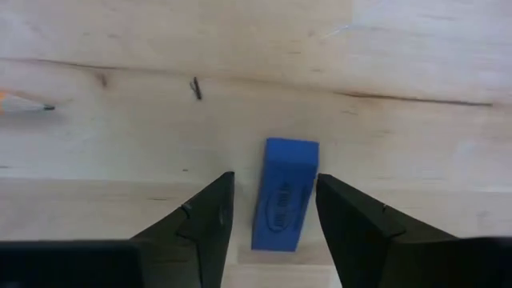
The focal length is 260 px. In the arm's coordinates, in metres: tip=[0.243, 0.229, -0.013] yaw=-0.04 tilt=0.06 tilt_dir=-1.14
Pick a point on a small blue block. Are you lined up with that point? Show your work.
Small blue block: pixel (285, 194)
Where the gripper would land: (279, 186)
Offset right in the picture ≈ 0.002 m
Offset up in the picture ≈ -0.003 m
Picture right, in the arm's axes = (cos(yaw), sin(yaw)) = (cos(-0.04), sin(-0.04)) = (0.999, -0.040)
Picture up, in the arm's axes = (-sin(yaw), cos(yaw)) = (0.040, 0.999)
Move = offset right × picture right + offset up × picture up = 0.002 × (0.999, -0.040) + (-0.003) × (0.040, 0.999) = (0.002, -0.003) m
New position = tip + move = (0.243, 0.229) + (0.002, -0.003) = (0.245, 0.226) m
Distance to move = √(0.002² + (-0.003)²) = 0.004 m
Lined up (within 0.02 m)? 0.004 < 0.02, so yes
